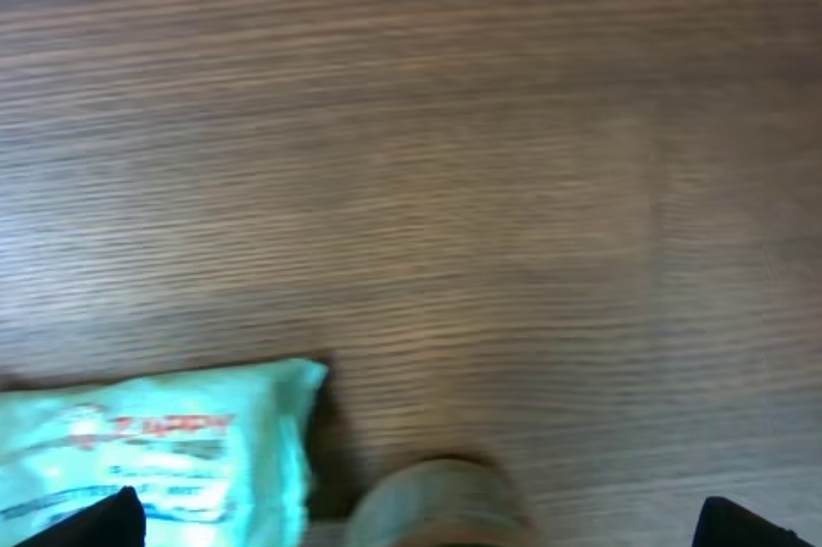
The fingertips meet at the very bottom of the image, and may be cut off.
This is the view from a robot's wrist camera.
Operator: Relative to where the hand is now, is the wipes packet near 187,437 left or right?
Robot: left
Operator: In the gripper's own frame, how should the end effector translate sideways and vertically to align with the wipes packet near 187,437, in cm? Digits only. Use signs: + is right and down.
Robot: [-6.6, 2.8]
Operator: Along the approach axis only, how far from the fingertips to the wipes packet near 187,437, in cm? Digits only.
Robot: 6.1
